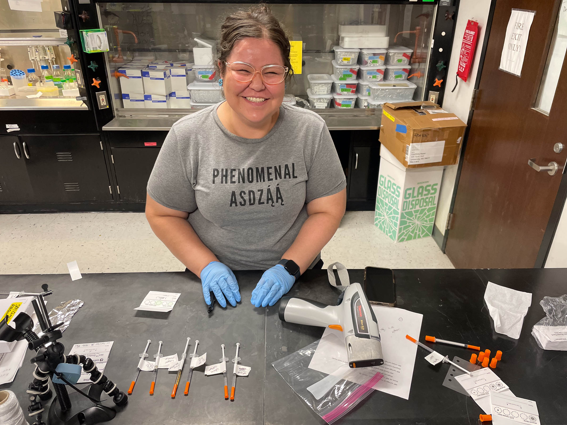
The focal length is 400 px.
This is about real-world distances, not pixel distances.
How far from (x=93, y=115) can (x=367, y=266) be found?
8.27 feet

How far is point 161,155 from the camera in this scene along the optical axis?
1.27 meters

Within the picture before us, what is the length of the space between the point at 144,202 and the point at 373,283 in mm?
2485

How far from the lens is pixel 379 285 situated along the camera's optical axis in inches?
48.1

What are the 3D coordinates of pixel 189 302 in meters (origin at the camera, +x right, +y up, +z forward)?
(-0.27, -0.26, 1.17)

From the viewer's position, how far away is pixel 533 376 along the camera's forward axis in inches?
37.4

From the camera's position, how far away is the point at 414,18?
118 inches

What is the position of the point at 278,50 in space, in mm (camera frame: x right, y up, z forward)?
(-14, 475, 1180)

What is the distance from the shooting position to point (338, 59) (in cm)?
307

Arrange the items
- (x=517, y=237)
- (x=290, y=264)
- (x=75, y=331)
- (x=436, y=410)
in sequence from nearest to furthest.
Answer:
(x=436, y=410) → (x=75, y=331) → (x=290, y=264) → (x=517, y=237)

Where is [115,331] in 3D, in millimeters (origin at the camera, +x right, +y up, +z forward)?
(-446, -317, 1071)

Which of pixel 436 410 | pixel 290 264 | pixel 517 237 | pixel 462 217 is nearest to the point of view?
pixel 436 410

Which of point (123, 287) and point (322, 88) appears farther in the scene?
point (322, 88)

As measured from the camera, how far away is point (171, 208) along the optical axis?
1346 millimetres

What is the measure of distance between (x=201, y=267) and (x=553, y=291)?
108cm

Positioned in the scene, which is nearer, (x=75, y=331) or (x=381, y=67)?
(x=75, y=331)

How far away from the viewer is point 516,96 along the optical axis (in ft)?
6.57

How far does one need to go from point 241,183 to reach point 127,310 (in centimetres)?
50

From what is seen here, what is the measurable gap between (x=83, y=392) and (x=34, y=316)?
35 centimetres

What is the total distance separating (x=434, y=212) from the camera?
2.95m

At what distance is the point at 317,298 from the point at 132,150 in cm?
236

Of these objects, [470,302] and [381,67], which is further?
[381,67]

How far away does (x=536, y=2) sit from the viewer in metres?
1.82
